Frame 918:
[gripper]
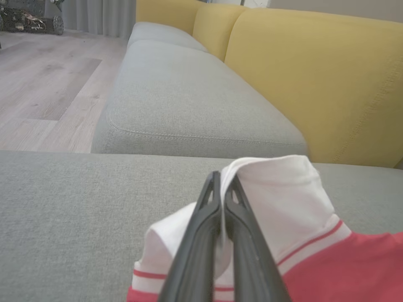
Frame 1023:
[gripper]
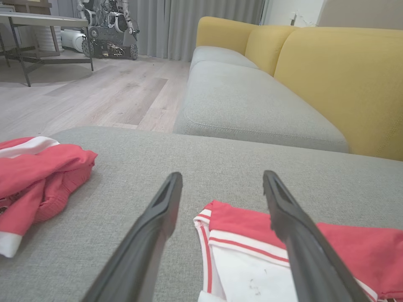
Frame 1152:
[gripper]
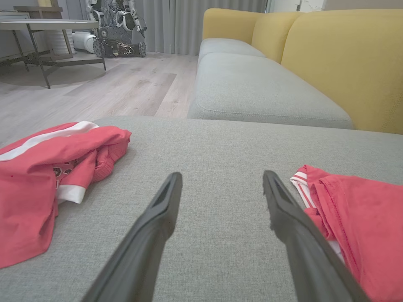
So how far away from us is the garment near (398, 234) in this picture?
Roughly 16.9 centimetres from the viewpoint.

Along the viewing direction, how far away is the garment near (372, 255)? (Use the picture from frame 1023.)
Maybe 17.9 centimetres.

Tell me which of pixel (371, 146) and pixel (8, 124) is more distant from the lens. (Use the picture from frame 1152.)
I'd go with pixel (8, 124).

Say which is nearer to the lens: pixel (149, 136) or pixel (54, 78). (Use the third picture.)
Looks like pixel (149, 136).

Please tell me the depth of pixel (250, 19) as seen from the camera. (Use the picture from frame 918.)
Somewhere near 110.3 centimetres.

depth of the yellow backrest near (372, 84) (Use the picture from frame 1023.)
The depth is 60.3 centimetres.

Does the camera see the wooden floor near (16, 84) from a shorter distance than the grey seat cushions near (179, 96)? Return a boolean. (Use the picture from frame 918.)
False

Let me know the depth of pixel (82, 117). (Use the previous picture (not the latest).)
That's 127.1 centimetres.

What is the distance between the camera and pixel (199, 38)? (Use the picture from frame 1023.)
Pixel (199, 38) sits about 265.9 centimetres away.

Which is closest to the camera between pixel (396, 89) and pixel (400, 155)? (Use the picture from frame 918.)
That would be pixel (396, 89).

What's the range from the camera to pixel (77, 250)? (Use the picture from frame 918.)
17.2 centimetres.

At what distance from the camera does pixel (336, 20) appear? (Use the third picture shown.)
Approximately 88.6 centimetres.

